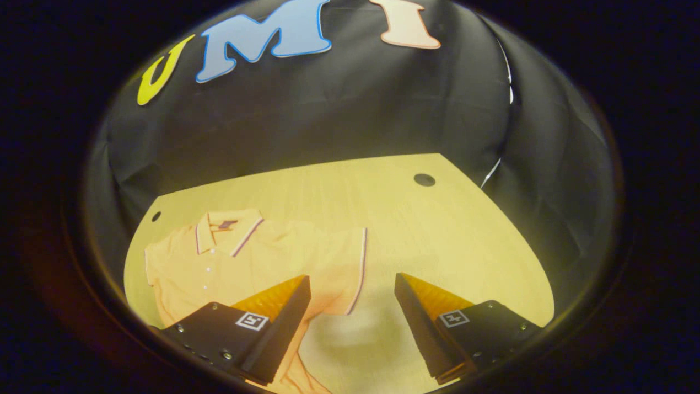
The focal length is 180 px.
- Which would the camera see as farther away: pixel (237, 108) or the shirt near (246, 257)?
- pixel (237, 108)
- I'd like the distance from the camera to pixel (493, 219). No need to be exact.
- around 10 inches
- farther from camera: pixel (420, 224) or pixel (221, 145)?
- pixel (221, 145)
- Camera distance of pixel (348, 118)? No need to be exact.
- around 18 inches
